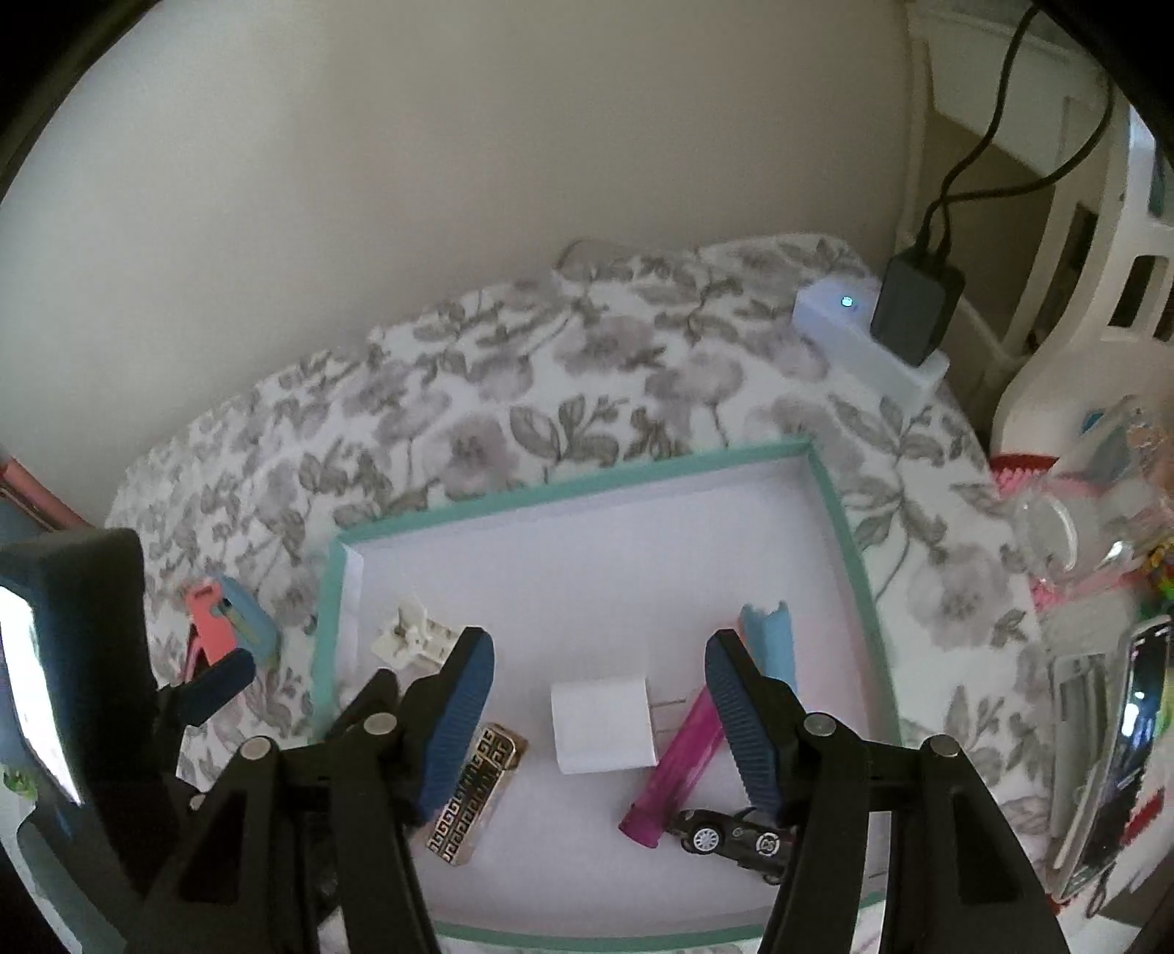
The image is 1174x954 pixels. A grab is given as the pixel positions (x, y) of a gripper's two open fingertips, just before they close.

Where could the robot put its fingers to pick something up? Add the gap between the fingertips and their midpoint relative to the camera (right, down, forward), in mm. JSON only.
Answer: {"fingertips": [[545, 732], [679, 716]], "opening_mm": 65, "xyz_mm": [7, 98, 196]}

